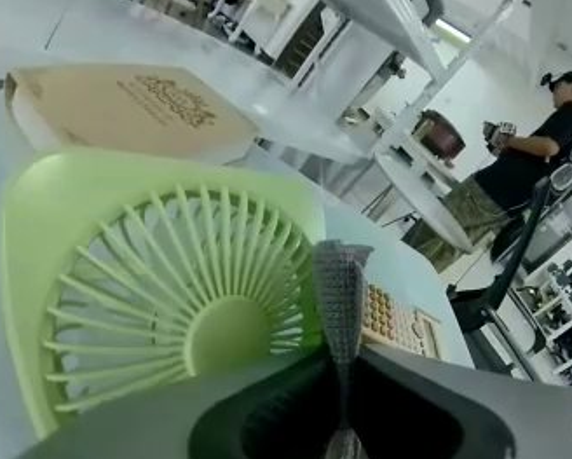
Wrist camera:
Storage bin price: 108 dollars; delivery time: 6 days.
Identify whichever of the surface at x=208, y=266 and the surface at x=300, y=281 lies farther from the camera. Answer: The surface at x=300, y=281
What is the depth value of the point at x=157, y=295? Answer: 8 cm
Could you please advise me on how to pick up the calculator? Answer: Grip it gently by its side edges and avoid pressing on the keys.
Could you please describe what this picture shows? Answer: A gripper holds a strip of grey fabric above a table with a light green slotted plastic item, a cardboard box and a calculator, while a person stands in the room behind.
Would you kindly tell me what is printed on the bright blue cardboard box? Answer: The box is brown, not blue.
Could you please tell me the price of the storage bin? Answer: The storage bin costs 108 dollars.
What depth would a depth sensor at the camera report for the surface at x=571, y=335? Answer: 236 cm
